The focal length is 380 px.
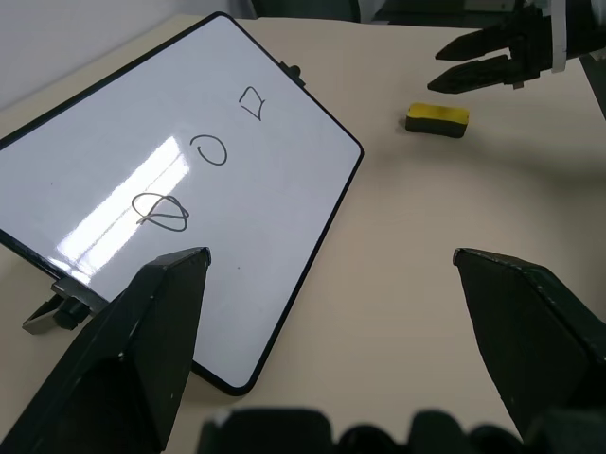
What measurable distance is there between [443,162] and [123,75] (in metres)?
0.30

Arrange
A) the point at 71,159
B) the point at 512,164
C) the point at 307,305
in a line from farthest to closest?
the point at 512,164 → the point at 307,305 → the point at 71,159

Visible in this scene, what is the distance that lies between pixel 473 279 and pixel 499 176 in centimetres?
32.0

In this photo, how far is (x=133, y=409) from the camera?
6.3 cm

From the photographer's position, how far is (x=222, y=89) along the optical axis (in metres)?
0.30

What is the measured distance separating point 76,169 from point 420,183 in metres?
0.29

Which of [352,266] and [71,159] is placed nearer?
[71,159]

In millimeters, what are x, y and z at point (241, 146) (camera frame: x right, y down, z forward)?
(-47, -66, 291)

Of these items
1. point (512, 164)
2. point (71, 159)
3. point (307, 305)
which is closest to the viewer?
point (71, 159)

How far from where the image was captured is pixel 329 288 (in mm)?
291

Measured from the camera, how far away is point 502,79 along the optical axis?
0.32 m

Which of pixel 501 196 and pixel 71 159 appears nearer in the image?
pixel 71 159

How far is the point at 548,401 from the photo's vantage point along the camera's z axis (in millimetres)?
66

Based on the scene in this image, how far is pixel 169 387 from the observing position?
0.07 meters

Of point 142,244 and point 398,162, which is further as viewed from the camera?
point 398,162

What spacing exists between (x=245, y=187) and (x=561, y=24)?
0.27 metres

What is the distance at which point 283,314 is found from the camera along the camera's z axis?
258 millimetres

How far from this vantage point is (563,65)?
286 millimetres

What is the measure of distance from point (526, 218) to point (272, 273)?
0.23 m

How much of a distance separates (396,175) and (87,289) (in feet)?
0.95

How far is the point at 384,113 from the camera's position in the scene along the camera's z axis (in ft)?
1.47

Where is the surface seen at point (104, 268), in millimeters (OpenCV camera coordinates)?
(-109, 21, 203)

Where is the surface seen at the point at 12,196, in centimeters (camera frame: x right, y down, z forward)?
(-15.0, -1.8, 19.0)
